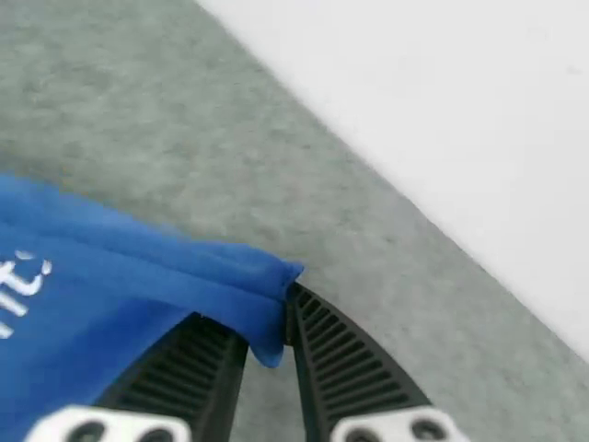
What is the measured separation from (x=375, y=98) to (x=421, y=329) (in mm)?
158

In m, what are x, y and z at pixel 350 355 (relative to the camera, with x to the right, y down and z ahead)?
(0.011, 0.031, 0.097)

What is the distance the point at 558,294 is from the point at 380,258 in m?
0.167

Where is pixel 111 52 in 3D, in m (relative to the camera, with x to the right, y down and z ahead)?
(-0.102, -0.090, 0.222)

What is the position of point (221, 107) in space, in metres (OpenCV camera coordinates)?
(-0.050, -0.069, 0.251)

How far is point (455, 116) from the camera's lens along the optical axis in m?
0.264

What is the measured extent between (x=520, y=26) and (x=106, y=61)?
8.56 inches

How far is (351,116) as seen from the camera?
0.289 meters

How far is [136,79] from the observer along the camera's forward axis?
0.225 meters

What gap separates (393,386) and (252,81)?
0.228m

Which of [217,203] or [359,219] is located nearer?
[217,203]

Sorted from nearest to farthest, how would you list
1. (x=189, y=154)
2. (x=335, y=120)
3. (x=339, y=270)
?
1. (x=189, y=154)
2. (x=339, y=270)
3. (x=335, y=120)

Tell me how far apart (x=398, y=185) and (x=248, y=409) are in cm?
19.0

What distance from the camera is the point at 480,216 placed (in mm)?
311

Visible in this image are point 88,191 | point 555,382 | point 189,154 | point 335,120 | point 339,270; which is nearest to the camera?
point 88,191

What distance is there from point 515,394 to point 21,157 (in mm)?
352

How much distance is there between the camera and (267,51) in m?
0.276

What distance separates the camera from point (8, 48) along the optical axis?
7.63 inches

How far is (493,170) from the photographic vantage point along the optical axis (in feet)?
0.923

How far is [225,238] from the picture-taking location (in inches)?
8.86

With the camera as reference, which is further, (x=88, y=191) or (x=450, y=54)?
(x=450, y=54)

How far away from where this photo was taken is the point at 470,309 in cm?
31.7

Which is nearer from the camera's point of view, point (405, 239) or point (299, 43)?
point (299, 43)
